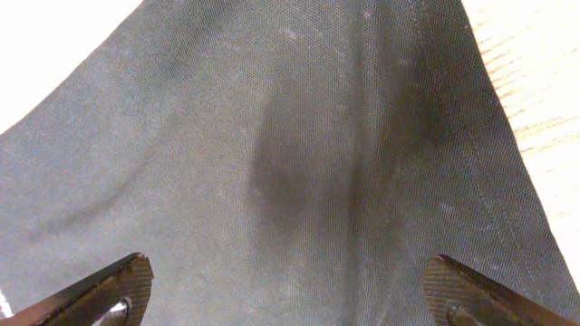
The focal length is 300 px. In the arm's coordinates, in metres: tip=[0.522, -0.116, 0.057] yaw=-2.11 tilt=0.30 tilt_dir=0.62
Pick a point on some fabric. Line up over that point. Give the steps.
Fabric: pixel (270, 143)
Where the gripper would land: (320, 197)
Offset right in the picture ≈ -0.027 m
Offset up in the picture ≈ 0.025 m
Picture right, in the arm's axes = (cos(yaw), sin(yaw)) = (cos(-2.11), sin(-2.11)) = (-0.513, -0.858)
Picture up, in the arm's axes = (-sin(yaw), cos(yaw)) = (0.858, -0.513)
Move = offset right · picture right + offset up · picture up = -0.027 · (-0.513, -0.858) + 0.025 · (0.858, -0.513) = (0.035, 0.010) m
Target = tip + move = (0.522, -0.116) + (0.035, 0.010) = (0.557, -0.106) m
Length of the move = √(0.035² + 0.010²) = 0.036 m
Lined up already (within 0.02 m)? 0.036 ≥ 0.02, so no
